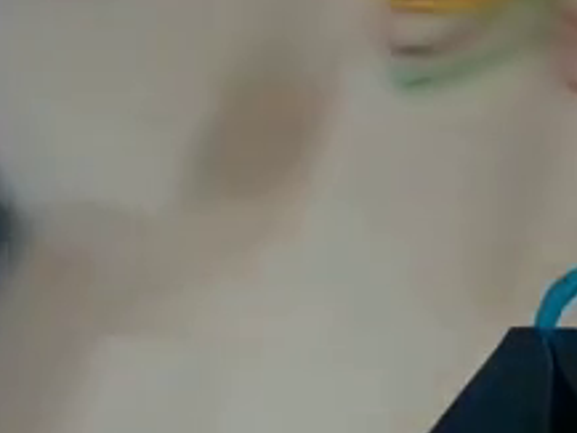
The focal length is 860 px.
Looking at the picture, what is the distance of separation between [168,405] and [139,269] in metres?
0.055

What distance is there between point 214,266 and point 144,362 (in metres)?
0.042

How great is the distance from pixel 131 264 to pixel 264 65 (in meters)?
0.102

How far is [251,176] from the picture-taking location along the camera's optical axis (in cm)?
34.7

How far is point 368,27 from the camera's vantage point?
37.4 centimetres

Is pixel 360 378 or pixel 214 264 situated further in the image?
pixel 214 264

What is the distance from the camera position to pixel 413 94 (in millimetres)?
353

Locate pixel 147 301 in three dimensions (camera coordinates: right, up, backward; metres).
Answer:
(-0.050, -0.031, -0.329)

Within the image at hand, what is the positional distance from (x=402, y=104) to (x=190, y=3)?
4.40 inches

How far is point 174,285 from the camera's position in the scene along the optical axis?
0.330 meters

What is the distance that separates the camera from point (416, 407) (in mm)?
290

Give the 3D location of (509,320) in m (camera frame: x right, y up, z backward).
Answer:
(0.079, -0.037, -0.299)

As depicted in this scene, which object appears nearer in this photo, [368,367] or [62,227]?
[368,367]

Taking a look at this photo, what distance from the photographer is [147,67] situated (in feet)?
1.258

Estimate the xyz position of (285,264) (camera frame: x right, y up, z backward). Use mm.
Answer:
(0, -18, -326)

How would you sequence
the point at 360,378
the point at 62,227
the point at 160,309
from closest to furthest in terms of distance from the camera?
the point at 360,378, the point at 160,309, the point at 62,227

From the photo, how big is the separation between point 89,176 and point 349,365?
0.437 feet

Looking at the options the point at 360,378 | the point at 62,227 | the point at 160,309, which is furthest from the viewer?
the point at 62,227

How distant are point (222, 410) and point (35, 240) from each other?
0.104 m

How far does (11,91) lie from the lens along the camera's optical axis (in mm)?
389

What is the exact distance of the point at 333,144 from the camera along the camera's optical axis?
34.8 cm

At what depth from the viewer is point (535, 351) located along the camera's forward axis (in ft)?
0.305
